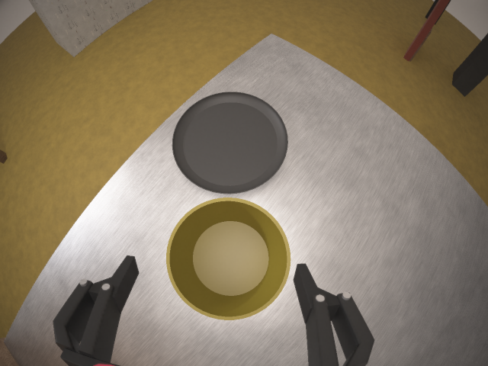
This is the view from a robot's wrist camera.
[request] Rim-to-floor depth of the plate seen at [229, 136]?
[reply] about 11 mm
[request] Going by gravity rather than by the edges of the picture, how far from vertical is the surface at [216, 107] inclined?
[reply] about 88°
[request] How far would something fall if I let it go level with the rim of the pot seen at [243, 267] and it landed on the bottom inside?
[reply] about 75 mm
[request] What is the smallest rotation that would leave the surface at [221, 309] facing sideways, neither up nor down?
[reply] about 9°
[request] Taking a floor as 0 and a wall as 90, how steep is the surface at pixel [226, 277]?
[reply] about 0°
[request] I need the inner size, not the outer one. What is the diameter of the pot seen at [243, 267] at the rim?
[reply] about 138 mm
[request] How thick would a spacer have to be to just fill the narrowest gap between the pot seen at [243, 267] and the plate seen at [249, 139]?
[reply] about 32 mm
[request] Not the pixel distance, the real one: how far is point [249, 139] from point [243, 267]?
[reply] about 207 mm
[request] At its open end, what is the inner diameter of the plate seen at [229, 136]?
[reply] about 190 mm
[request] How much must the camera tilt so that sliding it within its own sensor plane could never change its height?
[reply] about 18°
